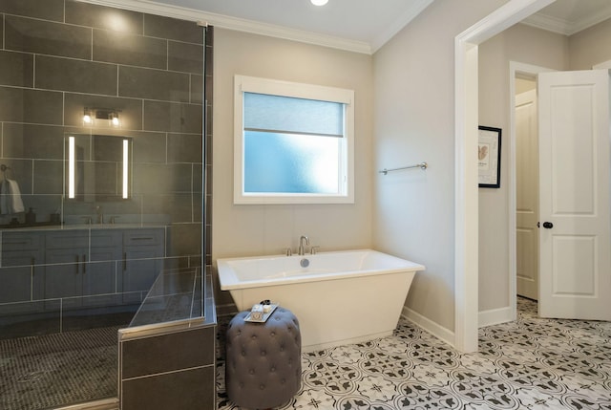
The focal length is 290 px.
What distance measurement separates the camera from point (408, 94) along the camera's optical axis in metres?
2.64

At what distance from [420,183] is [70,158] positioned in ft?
9.33

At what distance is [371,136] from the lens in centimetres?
320

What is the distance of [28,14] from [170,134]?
126 centimetres

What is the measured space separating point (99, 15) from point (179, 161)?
1.28m

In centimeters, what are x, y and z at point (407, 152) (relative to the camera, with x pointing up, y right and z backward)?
(48, 94, -266)

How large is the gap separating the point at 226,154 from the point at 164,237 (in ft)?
3.02

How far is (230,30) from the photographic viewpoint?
2.70 meters

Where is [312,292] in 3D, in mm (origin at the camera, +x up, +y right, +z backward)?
(-611, 50, -2008)

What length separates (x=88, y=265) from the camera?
7.59 feet

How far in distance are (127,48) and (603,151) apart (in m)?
4.17

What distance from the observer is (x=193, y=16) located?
2594 mm

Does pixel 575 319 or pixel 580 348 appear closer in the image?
pixel 580 348

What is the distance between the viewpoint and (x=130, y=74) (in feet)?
7.73

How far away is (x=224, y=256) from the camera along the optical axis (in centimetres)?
270

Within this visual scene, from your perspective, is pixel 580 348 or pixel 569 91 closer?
pixel 580 348

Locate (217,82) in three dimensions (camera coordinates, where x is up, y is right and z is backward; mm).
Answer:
(1130, -817, -2668)

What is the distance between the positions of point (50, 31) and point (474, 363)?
3881mm

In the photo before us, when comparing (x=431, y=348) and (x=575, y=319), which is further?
(x=575, y=319)

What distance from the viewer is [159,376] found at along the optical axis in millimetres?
1366

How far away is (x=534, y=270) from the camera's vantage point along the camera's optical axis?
3.15m
